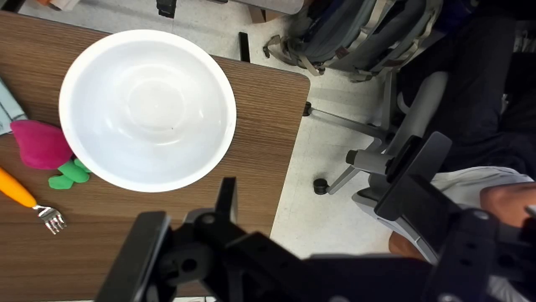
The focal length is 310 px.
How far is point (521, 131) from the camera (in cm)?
77.4
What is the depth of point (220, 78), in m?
0.379
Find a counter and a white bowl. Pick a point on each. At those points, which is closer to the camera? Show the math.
Counter: at (268, 126), depth: about 49.6 cm
White bowl: at (148, 106), depth: about 43.9 cm
Compare the depths: 43.9 < 49.6
Closer to the camera: white bowl
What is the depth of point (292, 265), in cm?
8.5
